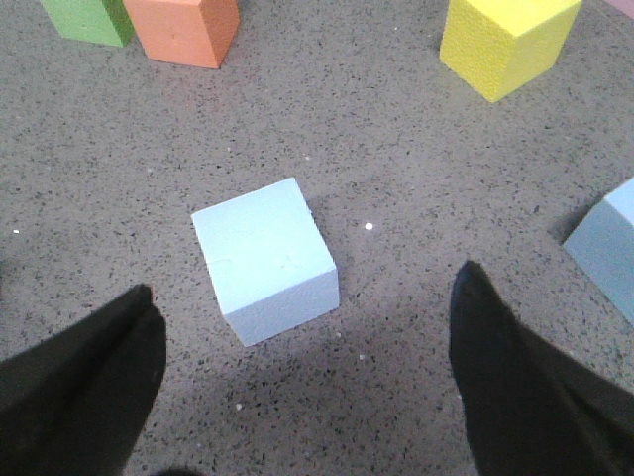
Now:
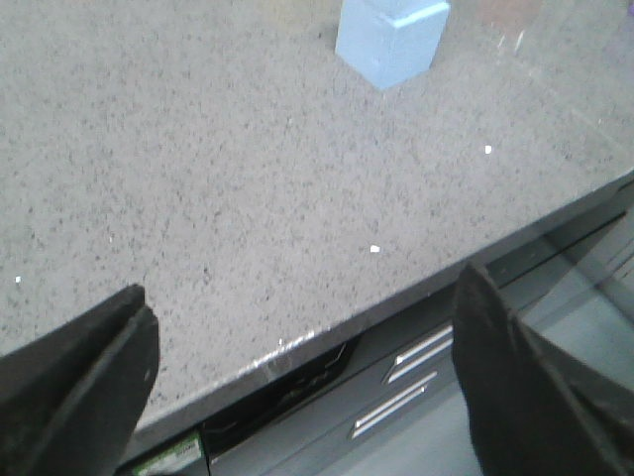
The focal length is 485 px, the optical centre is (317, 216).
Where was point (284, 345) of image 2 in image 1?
out of view
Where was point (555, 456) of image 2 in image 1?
on the gripper
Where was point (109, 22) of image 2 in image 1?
hidden
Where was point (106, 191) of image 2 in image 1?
out of view
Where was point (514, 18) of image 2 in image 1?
out of view
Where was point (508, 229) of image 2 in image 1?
out of view
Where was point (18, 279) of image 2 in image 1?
out of view
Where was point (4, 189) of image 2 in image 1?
out of view
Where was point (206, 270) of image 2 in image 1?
out of view
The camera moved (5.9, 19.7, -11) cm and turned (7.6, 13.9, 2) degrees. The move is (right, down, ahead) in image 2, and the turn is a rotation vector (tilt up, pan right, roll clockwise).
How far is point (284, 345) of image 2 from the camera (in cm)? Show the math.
Same point in image 1: out of view, so can't triangulate
Estimated depth ≈ 26.3 cm
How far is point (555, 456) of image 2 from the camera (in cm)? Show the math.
Same point in image 1: it moves with the camera, so can't triangulate
Estimated depth ≈ 7.3 cm
